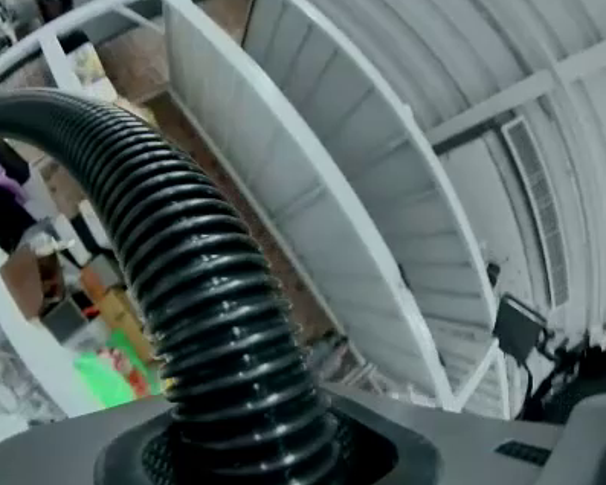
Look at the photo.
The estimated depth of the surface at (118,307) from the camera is 65 centimeters.
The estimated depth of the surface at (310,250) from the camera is 101 centimeters.
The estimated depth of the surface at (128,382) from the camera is 45 centimeters.
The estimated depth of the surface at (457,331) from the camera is 115 centimeters.
